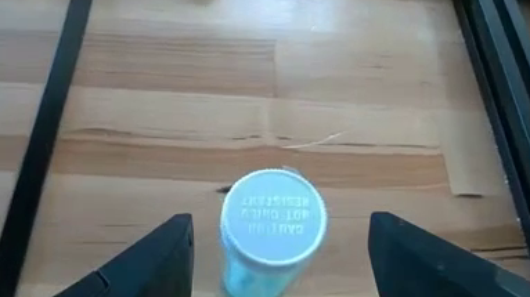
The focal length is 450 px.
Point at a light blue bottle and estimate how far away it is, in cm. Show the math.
Location: (270, 238)
Opposite edges: (220, 238), (324, 238)
Apparent size = 324 - 220 = 104 px
True size ≈ 2.6 cm
Distance from the camera = focal length × true size / apparent size = 450 × 2.6 / 104 = 11.2 cm
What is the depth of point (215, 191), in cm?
18.4
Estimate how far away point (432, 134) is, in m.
0.207
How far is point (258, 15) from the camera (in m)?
0.237
